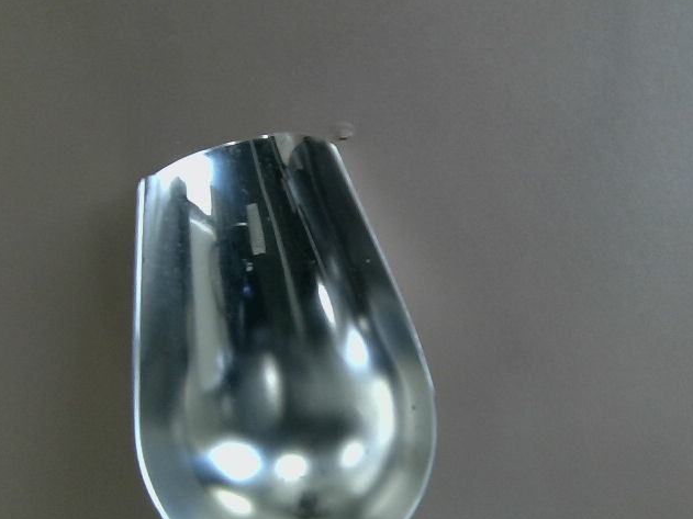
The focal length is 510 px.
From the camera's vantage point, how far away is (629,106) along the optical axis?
0.189 metres

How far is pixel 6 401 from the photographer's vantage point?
0.212 metres

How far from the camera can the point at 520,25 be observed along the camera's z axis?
0.189 meters

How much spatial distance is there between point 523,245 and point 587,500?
0.106 m

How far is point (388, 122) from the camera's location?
0.636 feet

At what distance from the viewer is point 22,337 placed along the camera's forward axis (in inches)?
8.24

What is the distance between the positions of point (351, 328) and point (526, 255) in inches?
2.90

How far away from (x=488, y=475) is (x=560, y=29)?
0.574 feet

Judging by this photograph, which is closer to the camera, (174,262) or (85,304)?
(174,262)

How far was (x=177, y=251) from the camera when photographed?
0.609 ft

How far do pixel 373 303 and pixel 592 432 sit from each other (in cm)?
10.3

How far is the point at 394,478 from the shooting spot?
0.182 m

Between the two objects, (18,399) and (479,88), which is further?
(18,399)

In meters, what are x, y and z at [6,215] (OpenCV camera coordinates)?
(-0.138, -0.018, 0.205)

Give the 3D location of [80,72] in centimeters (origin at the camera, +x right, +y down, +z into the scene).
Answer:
(-10.4, -7.3, 19.8)

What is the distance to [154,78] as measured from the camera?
0.197 meters

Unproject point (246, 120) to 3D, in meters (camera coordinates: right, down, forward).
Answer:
(-0.039, -0.054, 0.197)

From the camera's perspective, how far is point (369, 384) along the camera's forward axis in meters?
0.181

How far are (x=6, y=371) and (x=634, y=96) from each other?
10.73 inches

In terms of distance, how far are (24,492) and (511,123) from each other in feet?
0.823
